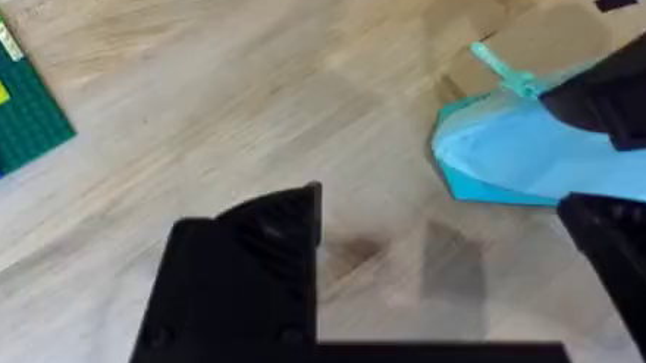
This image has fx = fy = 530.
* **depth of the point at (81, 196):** 38.3 cm
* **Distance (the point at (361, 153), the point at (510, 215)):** 12.2 cm
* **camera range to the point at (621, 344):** 39.7 cm
